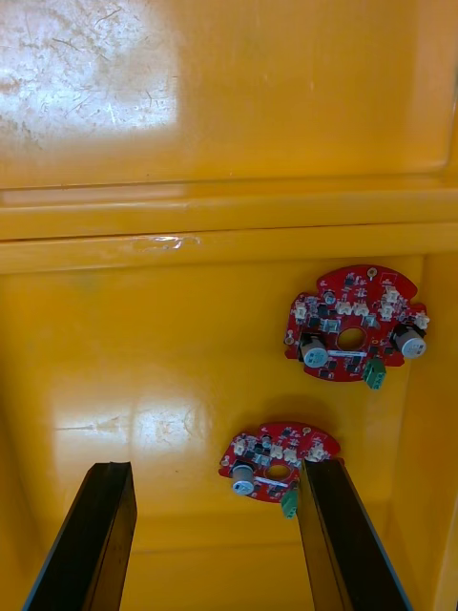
### Which sits closer to the camera, point (x=164, y=79) or point (x=128, y=334), in this frame?
point (x=164, y=79)

### Check: point (x=355, y=445) nearer than 14 cm to camera? True or false?
false

### By what amount is point (x=183, y=502) deeper than point (x=391, y=97)? Report lengths in cm.
9.5 cm

### How far away does point (x=14, y=14) sit from the point where this was shot? Report lengths in cm.
19.6 cm

### For the log: distance between point (x=183, y=502) and point (x=164, y=79)? Report lengths in cm.
30.9 cm

### From the camera, how far is point (x=327, y=140)? Report lengths in cm.
22.1 cm

